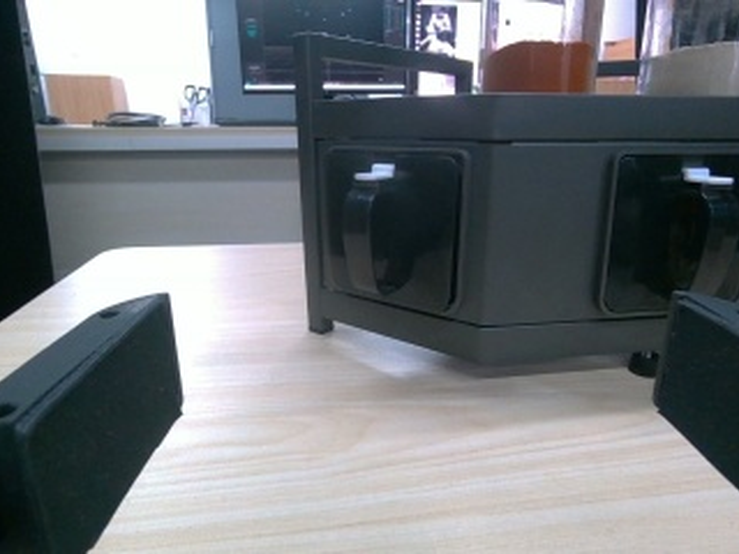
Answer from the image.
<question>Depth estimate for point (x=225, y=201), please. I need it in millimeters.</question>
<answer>1577 mm</answer>
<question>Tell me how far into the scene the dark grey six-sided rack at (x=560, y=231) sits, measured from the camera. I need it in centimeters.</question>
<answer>21.1 cm</answer>
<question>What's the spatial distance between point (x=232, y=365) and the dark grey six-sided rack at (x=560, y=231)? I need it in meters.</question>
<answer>0.161 m</answer>
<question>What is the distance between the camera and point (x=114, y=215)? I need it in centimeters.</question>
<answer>153.6 cm</answer>
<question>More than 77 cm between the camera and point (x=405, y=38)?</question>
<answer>Yes</answer>
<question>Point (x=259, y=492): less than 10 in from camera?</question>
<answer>Yes</answer>
